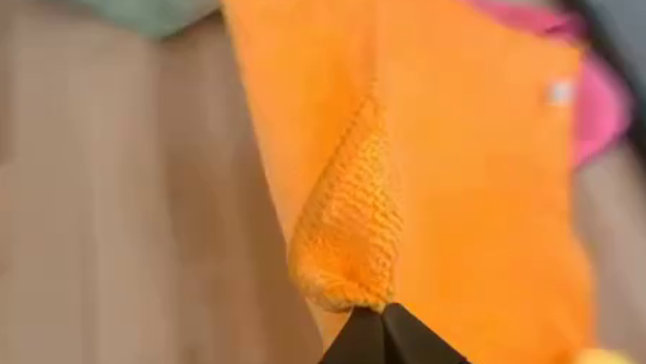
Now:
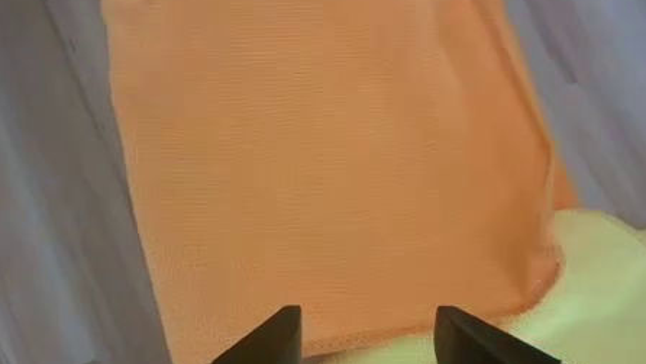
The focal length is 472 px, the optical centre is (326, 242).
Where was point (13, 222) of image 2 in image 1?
[229, 265]
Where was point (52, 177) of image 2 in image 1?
[258, 243]
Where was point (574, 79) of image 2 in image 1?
[590, 258]
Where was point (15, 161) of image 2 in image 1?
[238, 228]
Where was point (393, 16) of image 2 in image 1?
[478, 194]
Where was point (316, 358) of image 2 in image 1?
out of view
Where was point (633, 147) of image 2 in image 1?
[627, 312]
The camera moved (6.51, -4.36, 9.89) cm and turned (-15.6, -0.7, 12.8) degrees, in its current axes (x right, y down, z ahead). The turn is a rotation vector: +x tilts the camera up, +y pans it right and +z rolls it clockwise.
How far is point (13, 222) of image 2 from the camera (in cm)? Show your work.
Same point in image 1: (229, 265)
Lens distortion: small
With the camera's turn undone = (229, 265) rotated by (15.6, 0.7, -12.8) degrees = (226, 157)
Parallax in x = 226 - 13 = 213 px
Pixels from centre = 226 - 326 = -100 px
Depth = (focal length × move right - pixels from centre × move ahead) / parallax = (472 × 6.51 - (-100) × 9.89) / 213 = (3072.72 - (-989)) / 213 = 4061.72 / 213 = 19.1 cm
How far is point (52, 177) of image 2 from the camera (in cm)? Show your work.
Same point in image 1: (258, 243)
Lens distortion: small
With the camera's turn undone = (258, 243) rotated by (15.6, 0.7, -12.8) degrees = (249, 128)
Parallax in x = 249 - 52 = 197 px
Pixels from centre = 249 - 326 = -77 px
Depth = (focal length × move right - pixels from centre × move ahead) / parallax = (472 × 6.51 - (-77) × 9.89) / 197 = (3072.72 - (-761.53)) / 197 = 3834.25 / 197 = 19.5 cm
